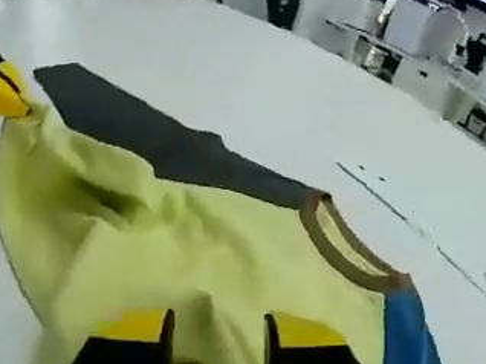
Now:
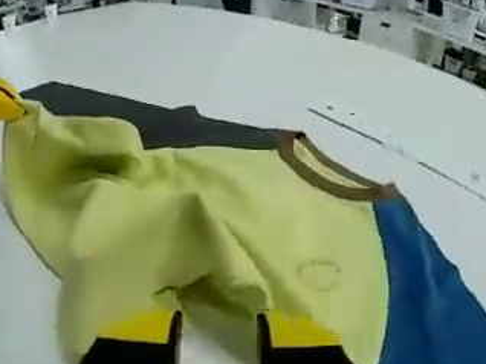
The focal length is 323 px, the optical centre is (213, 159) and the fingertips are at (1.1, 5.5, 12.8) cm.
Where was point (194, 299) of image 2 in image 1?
out of view
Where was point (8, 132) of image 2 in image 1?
[6, 129]
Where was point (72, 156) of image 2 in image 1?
[74, 179]
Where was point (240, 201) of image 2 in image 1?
[248, 266]
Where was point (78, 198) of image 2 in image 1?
[74, 231]
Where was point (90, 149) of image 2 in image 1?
[95, 178]
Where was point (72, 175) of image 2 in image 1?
[74, 194]
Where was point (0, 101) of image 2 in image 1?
[3, 94]
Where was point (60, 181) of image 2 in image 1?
[59, 199]
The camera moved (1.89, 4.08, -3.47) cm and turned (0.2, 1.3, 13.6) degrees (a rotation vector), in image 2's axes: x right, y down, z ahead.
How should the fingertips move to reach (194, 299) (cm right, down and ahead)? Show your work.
Same point in image 1: out of view, so can't triangulate
Estimated depth ≈ 19.6 cm
Right of the camera ≈ -1.2 cm
Down from the camera ≈ 9.1 cm
From the fingertips = (right, down, depth) - fingertips = (-1.2, 9.1, 19.6) - (1.1, 5.5, 12.8) = (-2.3, 3.6, 6.8) cm
Is that point where the fingertips would close? no
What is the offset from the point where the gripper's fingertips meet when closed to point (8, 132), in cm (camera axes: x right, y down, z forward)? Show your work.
Same point in image 1: (6, 129)
Lens distortion: too large to triangulate
Estimated depth ≈ 25.2 cm
Right of the camera ≈ -18.8 cm
Down from the camera ≈ -2.5 cm
From the fingertips = (right, down, depth) - fingertips = (-18.8, -2.5, 25.2) - (1.1, 5.5, 12.8) = (-19.9, -8.0, 12.4) cm
Is that point where the fingertips would close? no
